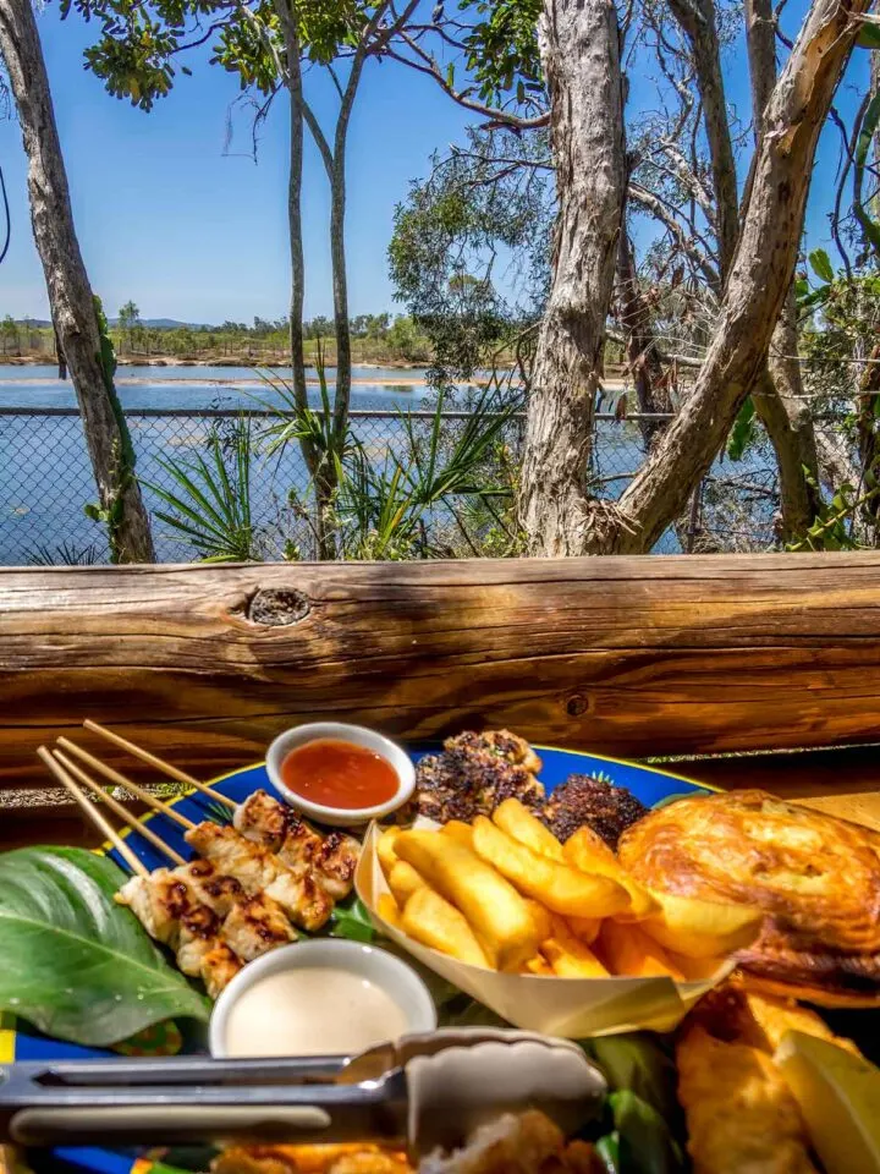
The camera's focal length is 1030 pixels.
[INFO] dist the white ramekin at (337, 960) to the wooden skewer at (158, 762) (cm): 12
[INFO] range to the grilled chicken skewer at (231, 878) (cm): 37
[INFO] front-most of the wooden skewer at (158, 762), the paper food cone at (545, 993): paper food cone
[INFO] line length the charred chicken piece at (477, 777) to the paper food cone at (545, 993) (cm): 16
[INFO] the charred chicken piece at (477, 777) range from camera (cm): 44
[INFO] the white ramekin at (337, 960) distance from lens (cm): 33
[INFO] the surface at (616, 714) distance from viewpoint (cm): 52
[INFO] deeper of the surface at (319, 610) and the surface at (231, 848): surface at (319, 610)
